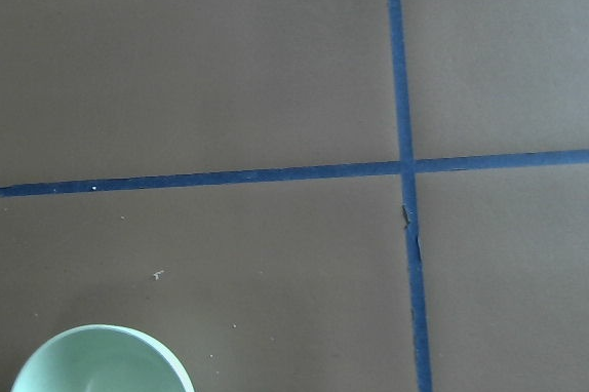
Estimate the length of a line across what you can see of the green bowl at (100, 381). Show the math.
Actual span ≈ 12.1 cm
Edge pixels: (15, 381), (189, 381)
Span in pixels = 189 - 15 = 174 px
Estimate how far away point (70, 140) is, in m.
0.40
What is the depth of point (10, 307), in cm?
39.5
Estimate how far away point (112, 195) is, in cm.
39.2
